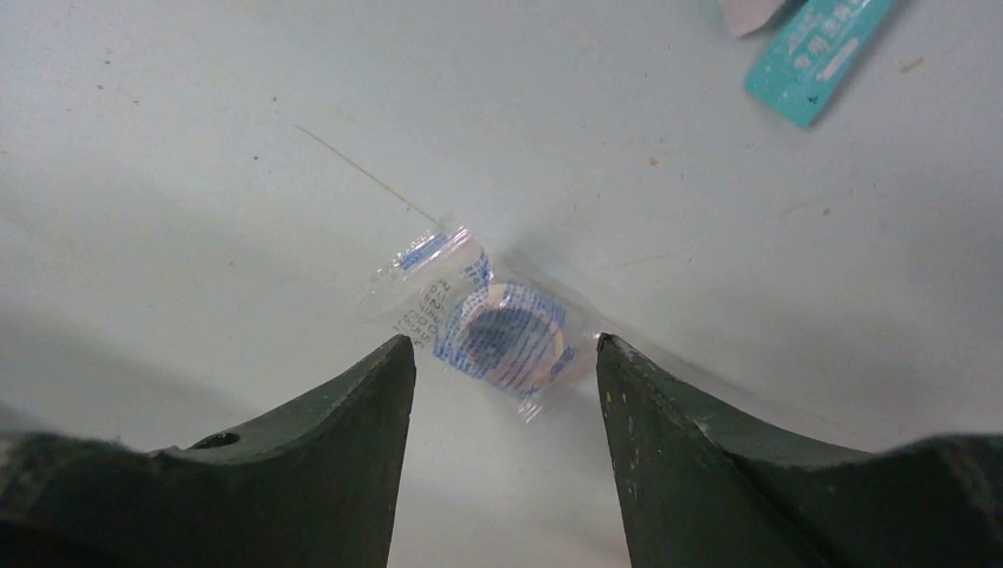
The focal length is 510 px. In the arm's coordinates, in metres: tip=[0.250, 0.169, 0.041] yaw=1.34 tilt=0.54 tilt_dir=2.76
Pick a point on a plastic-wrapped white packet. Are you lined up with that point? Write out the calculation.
Plastic-wrapped white packet: pixel (503, 318)
Spot straight below the gripper: (497, 310)
Error right in the picture ≈ 0.002 m
Error up in the picture ≈ -0.003 m
Picture right, in the arm's axes = (cos(yaw), sin(yaw)) = (cos(1.34), sin(1.34)) = (0.229, 0.973)
Picture up, in the arm's axes = (-sin(yaw), cos(yaw)) = (-0.973, 0.229)
Move = error right * picture right + error up * picture up = 0.002 * (0.229, 0.973) + (-0.003) * (-0.973, 0.229) = (0.003, 0.001) m
Target = tip + move = (0.250, 0.169) + (0.003, 0.001) = (0.253, 0.170) m
Distance to move = sqrt(0.003^2 + 0.001^2) = 0.003 m
Lined up (within 0.02 m)? 0.003 < 0.02, so yes
